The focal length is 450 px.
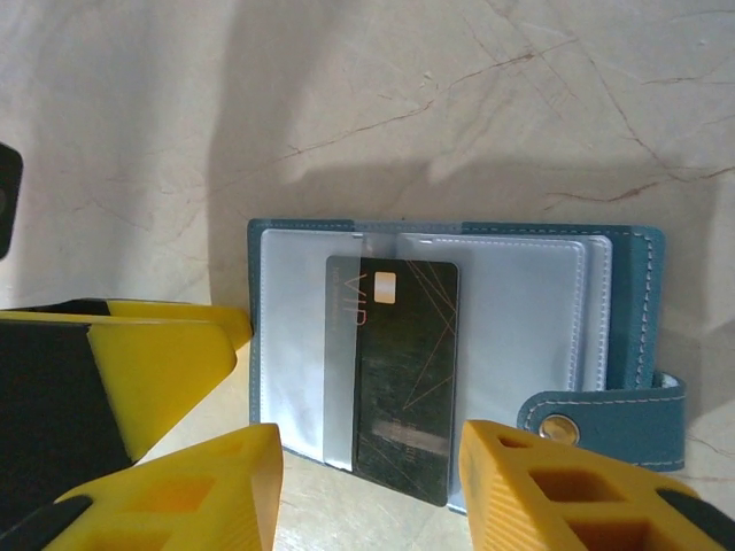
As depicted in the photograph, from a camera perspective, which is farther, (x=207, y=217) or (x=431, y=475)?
(x=207, y=217)

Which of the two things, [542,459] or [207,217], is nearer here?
[542,459]

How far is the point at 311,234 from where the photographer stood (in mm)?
180

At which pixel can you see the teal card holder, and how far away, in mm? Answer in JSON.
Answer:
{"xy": [637, 287], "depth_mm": 126}

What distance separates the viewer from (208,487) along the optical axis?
0.228 ft

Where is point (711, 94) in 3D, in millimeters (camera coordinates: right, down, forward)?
(93, -49, 119)

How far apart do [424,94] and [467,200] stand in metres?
0.042

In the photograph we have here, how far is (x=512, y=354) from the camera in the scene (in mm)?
144

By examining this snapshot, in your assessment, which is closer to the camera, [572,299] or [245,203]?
[572,299]

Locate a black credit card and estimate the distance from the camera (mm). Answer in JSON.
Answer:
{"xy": [408, 379], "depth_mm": 160}

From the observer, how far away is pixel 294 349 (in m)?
0.187

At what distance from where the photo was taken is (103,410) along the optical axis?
0.357 ft

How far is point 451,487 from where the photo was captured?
0.155m

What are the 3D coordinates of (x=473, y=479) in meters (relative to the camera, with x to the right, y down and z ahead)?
(0.020, 0.037, 0.082)

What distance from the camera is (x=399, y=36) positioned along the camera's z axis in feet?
0.544

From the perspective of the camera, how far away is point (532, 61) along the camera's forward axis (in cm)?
14.2

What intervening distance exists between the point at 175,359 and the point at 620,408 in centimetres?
11.8

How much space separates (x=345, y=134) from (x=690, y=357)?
0.454ft

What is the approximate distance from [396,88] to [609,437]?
134 mm
